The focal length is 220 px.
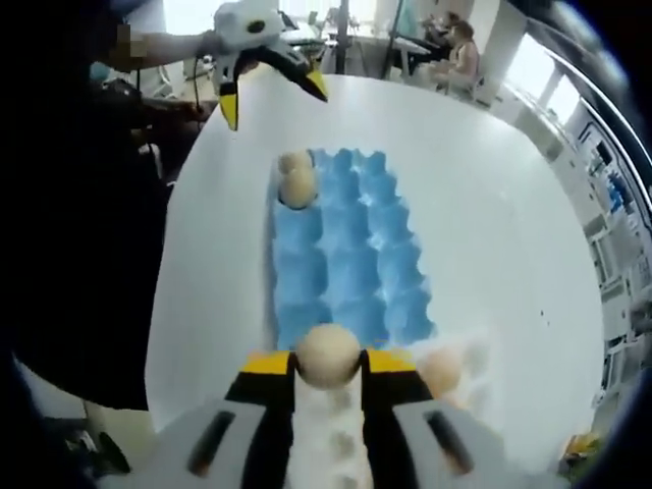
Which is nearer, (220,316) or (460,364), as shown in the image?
(460,364)

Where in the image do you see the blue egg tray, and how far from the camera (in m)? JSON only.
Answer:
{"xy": [347, 255], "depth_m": 0.203}

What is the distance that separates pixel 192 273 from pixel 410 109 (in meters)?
0.543

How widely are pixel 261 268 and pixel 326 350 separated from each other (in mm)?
142

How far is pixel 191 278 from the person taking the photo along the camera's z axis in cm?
20.8

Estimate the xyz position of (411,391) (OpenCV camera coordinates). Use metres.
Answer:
(0.031, 0.053, 0.064)

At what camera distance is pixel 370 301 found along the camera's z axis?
185 millimetres

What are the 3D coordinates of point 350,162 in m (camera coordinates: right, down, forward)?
(0.028, -0.113, 0.256)

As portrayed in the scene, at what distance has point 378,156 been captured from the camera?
269 mm

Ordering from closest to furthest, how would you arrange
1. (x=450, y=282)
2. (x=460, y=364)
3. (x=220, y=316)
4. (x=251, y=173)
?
(x=460, y=364)
(x=220, y=316)
(x=450, y=282)
(x=251, y=173)

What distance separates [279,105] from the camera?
366 mm

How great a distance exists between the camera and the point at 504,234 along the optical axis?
0.880ft

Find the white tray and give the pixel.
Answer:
[336,449]

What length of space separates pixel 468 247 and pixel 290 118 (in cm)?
36.9

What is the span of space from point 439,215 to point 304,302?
0.713ft

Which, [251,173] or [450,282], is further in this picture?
[251,173]

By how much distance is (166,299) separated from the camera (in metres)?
0.194

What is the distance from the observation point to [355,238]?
21.2 centimetres

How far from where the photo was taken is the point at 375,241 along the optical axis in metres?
0.200
